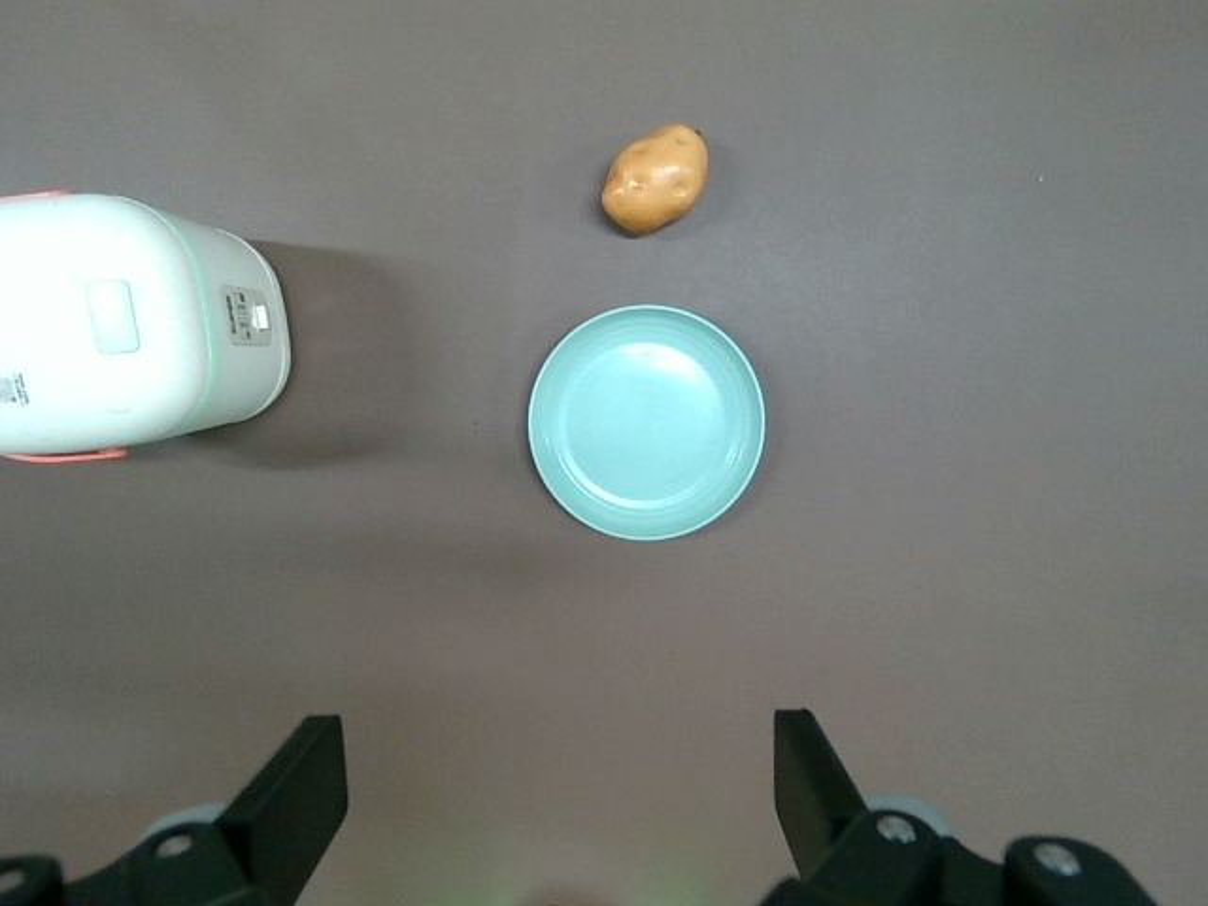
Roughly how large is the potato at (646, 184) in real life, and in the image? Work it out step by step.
True size ≈ 8.9 cm
Edges: (605, 207), (706, 152)
Apparent size = √((706 - 605)² + (207 - 152)²) = 115 px
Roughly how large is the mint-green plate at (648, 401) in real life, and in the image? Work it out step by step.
True size ≈ 19.7 cm
Edges: (529, 422), (763, 422)
Apparent size = 763 - 529 = 234 px
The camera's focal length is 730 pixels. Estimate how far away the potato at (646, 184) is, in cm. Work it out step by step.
Distance = focal length × true size / apparent size = 730 × 8.9 / 115 = 56.5 cm
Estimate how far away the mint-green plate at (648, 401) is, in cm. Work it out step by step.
Distance = focal length × true size / apparent size = 730 × 19.7 / 234 = 61.5 cm
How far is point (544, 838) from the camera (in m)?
0.693
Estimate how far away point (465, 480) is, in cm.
64.5
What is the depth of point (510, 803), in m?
0.688
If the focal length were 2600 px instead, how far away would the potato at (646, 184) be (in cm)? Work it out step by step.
Distance = focal length × true size / apparent size = 2600 × 8.9 / 115 = 201.2 cm
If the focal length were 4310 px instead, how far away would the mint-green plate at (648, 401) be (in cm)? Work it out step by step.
Distance = focal length × true size / apparent size = 4310 × 19.7 / 234 = 362.9 cm
